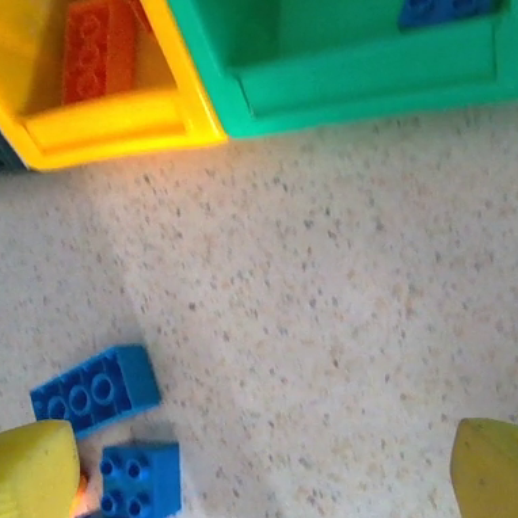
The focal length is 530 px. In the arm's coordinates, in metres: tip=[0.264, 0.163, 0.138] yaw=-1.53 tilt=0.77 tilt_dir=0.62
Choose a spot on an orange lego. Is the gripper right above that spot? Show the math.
Orange lego: at (101, 23)
Where the gripper would land: (418, 387)
Error right in the picture ≈ -0.147 m
Error up in the picture ≈ 0.183 m
Picture right, in the arm's axes = (cos(yaw), sin(yaw)) = (cos(-1.53), sin(-1.53)) = (0.041, -0.999)
Picture up, in the arm's axes = (-sin(yaw), cos(yaw)) = (0.999, 0.041)
Move = error right × picture right + error up × picture up = -0.147 × (0.041, -0.999) + 0.183 × (0.999, 0.041) = (0.177, 0.154) m
Goal = tip + move = (0.264, 0.163) + (0.177, 0.154) = (0.441, 0.317) m
Distance to move = √(0.177² + 0.154²) = 0.235 m
Lined up (within 0.02 m)? 0.235 ≥ 0.02, so no
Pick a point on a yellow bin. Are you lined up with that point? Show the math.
Yellow bin: at (4, 44)
Where the gripper would land: (418, 387)
Error right in the picture ≈ -0.175 m
Error up in the picture ≈ 0.161 m
Picture right, in the arm's axes = (cos(yaw), sin(yaw)) = (cos(-1.53), sin(-1.53)) = (0.041, -0.999)
Picture up, in the arm's axes = (-sin(yaw), cos(yaw)) = (0.999, 0.041)
Move = error right × picture right + error up × picture up = -0.175 × (0.041, -0.999) + 0.161 × (0.999, 0.041) = (0.154, 0.181) m
Goal = tip + move = (0.264, 0.163) + (0.154, 0.181) = (0.418, 0.344) m
Distance to move = √(0.154² + 0.181²) = 0.238 m
Lined up (within 0.02 m)? 0.238 ≥ 0.02, so no
